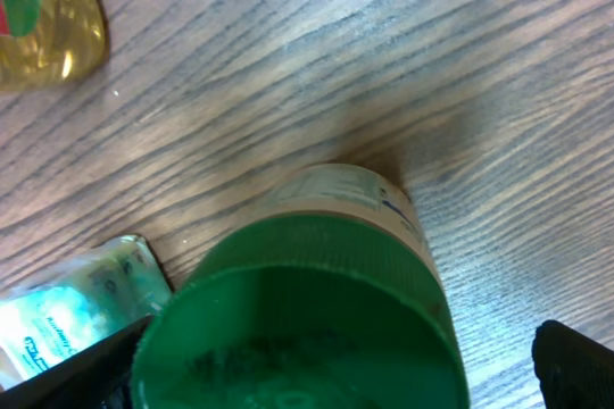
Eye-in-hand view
Is the gripper to the left of the yellow bottle in the image? True or false?
False
Is the green-lidded jar left or right of the gripper, and by how much (centimetres)?
Left by 0.9 cm
how much further forward from the jaw tips to the yellow bottle
In centimetres, please.
Approximately 4.8 cm
Please report the distance between the lens and the green-lidded jar. In centimetres, please.
Approximately 6.3 cm
Robot, how far up or down in your own frame do you need to shift to line up with the yellow bottle (centimetres)?
Up by 7.3 cm
